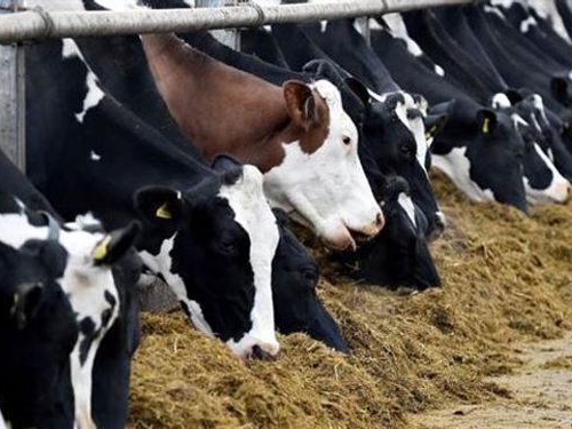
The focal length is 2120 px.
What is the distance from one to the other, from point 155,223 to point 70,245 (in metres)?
1.60

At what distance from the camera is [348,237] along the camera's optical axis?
10.3 metres

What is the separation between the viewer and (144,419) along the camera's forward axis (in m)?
7.31

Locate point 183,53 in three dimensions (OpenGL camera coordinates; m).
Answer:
(-0.50, 0.78, -10.29)

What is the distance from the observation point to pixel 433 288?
37.1 feet

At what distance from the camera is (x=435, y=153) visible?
14663mm

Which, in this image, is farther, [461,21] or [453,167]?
[461,21]

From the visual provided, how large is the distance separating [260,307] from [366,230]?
2039mm

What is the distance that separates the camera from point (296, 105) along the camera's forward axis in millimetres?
10266

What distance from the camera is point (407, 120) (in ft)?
40.6

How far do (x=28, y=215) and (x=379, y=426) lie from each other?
7.16 ft

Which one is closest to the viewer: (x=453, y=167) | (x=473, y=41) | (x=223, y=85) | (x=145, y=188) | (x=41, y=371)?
(x=41, y=371)

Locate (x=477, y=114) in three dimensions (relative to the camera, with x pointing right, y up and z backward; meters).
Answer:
(1.32, 0.69, -14.60)

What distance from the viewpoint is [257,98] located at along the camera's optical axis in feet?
34.0

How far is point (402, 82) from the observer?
14.5 metres

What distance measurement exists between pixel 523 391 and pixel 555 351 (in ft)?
4.43

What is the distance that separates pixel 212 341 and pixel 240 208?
1.78 feet

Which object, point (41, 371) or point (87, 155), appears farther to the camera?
point (87, 155)

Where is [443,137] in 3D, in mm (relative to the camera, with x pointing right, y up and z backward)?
(1097, 534, -14741)

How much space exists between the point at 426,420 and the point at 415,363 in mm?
886

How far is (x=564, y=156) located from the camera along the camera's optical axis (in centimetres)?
1703

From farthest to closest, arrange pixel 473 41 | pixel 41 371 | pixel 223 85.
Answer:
1. pixel 473 41
2. pixel 223 85
3. pixel 41 371

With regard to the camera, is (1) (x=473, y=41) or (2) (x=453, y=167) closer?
(2) (x=453, y=167)
